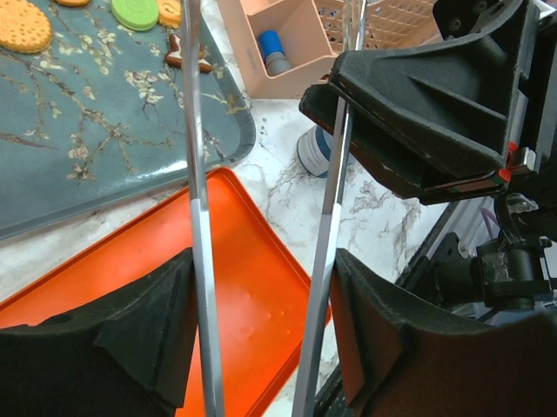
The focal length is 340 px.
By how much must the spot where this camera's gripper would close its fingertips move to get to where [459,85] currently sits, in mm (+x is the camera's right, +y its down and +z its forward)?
(89, -77, 6)

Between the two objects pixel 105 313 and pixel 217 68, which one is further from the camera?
pixel 217 68

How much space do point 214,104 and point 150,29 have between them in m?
0.098

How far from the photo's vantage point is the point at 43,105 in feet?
0.901

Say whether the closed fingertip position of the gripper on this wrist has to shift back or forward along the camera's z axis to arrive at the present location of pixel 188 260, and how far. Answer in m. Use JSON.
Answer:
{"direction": "back", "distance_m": 0.023}

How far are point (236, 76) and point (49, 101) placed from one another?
0.201m

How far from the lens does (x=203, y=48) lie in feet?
1.238

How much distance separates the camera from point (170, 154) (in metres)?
0.327

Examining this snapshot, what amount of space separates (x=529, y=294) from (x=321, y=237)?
0.377 metres

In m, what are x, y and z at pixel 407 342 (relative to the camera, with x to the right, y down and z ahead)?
(0.022, 0.023, 0.059)

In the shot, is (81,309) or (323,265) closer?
(81,309)

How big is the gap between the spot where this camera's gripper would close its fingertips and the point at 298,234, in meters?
0.245

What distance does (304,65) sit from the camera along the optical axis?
1.225ft

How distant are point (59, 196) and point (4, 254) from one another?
54 millimetres

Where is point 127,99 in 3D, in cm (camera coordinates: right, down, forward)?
(-14.4, -10.6, 31.7)

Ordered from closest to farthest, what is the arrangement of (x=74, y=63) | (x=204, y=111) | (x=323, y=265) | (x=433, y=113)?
1. (x=323, y=265)
2. (x=433, y=113)
3. (x=74, y=63)
4. (x=204, y=111)

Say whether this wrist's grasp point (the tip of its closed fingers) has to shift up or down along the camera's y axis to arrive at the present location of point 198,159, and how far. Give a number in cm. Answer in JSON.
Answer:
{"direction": "up", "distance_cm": 3.9}

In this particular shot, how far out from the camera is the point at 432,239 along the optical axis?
21.09 inches

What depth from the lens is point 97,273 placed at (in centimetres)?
26.8

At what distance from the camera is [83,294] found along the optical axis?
25.8 centimetres

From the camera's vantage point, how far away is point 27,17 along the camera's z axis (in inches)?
10.83

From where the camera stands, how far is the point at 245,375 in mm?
311

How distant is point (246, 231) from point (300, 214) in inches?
3.09

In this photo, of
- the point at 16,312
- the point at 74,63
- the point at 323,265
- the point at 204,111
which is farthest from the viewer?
the point at 204,111

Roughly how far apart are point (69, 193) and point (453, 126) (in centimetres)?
27.4

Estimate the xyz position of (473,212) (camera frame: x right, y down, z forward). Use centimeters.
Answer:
(35.6, 0.0, 62.7)

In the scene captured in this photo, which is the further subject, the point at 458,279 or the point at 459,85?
the point at 458,279
